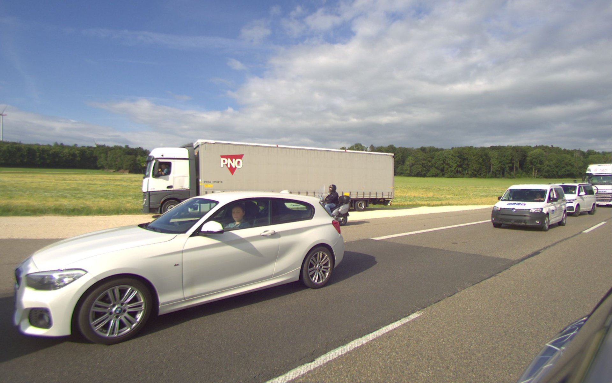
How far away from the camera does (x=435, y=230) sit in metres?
11.3

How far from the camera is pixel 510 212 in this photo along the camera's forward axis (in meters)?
12.2

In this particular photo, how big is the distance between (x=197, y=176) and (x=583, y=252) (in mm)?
15787

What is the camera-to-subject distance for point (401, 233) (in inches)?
422

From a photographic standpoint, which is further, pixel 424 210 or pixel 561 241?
pixel 424 210

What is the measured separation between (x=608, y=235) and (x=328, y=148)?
13768 mm

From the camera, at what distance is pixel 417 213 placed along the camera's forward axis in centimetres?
1954

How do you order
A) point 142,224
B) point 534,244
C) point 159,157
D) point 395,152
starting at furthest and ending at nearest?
1. point 395,152
2. point 159,157
3. point 534,244
4. point 142,224

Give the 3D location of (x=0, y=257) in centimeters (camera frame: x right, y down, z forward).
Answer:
(-634, 140, 664)

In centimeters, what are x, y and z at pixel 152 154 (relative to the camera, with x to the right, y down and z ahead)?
(-774, -165, 1641)

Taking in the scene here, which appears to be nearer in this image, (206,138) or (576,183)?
(206,138)

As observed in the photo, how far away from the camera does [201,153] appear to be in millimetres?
17230

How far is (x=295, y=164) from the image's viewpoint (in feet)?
64.2

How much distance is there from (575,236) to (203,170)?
15973 millimetres

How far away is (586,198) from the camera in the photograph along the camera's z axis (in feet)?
62.7

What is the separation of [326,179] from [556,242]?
13.1m

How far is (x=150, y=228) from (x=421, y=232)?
9.32 meters

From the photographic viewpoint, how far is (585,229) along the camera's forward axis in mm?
11884

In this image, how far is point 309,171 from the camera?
789 inches

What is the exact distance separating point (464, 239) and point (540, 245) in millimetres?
1801

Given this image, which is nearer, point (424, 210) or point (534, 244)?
point (534, 244)

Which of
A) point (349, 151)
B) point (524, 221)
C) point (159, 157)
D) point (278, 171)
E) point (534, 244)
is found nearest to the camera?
point (534, 244)

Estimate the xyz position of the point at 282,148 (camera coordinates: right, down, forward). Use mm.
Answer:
(-1194, -2310, 19231)
